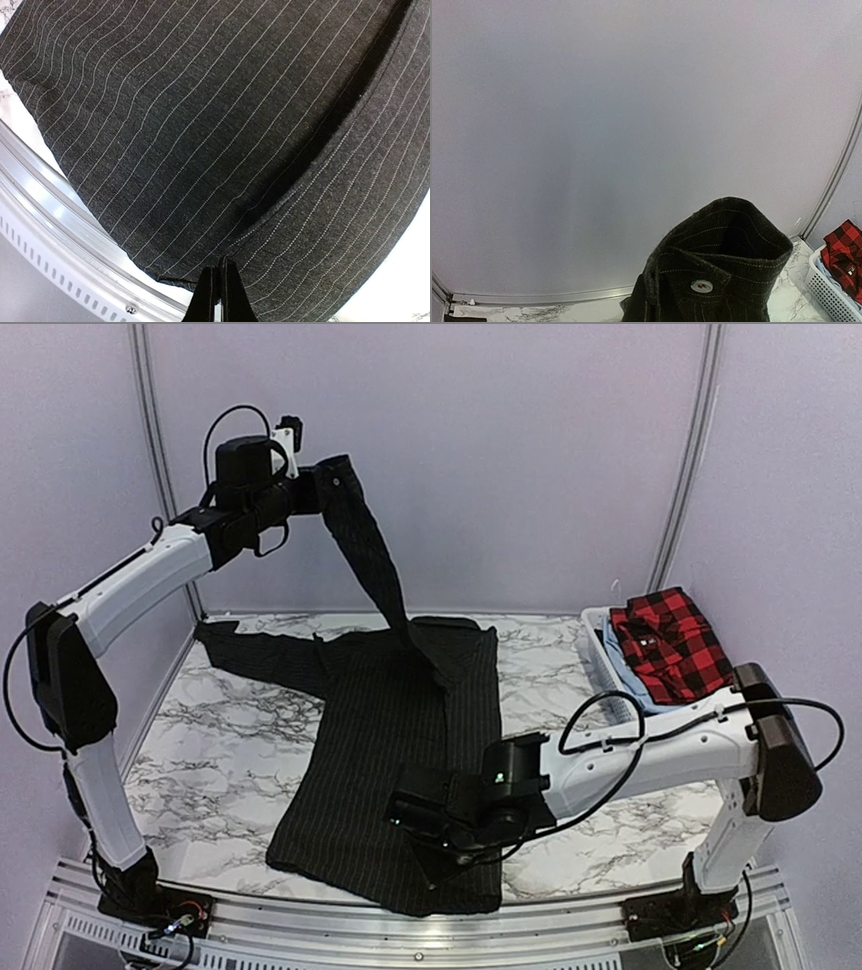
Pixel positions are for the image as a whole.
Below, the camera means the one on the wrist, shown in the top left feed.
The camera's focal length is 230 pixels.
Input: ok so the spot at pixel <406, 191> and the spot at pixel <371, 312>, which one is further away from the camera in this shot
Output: the spot at pixel <371, 312>
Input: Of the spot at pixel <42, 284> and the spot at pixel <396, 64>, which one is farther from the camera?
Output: the spot at pixel <42, 284>
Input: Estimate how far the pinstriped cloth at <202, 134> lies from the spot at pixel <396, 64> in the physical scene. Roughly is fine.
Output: 14 cm
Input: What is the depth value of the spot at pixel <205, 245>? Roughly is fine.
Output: 15 cm
